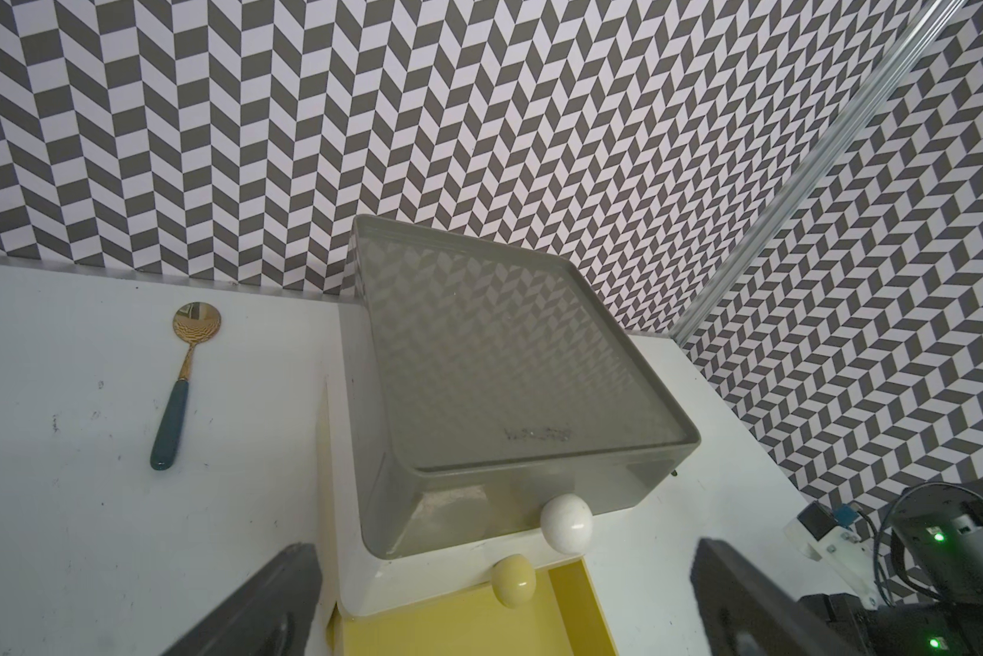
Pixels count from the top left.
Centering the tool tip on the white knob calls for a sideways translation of 41 mm right.
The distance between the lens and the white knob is 211 mm.
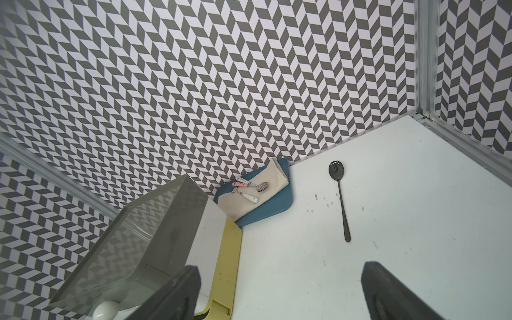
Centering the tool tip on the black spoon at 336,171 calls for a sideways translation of 169 mm right.
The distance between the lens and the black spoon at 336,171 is 466 mm.
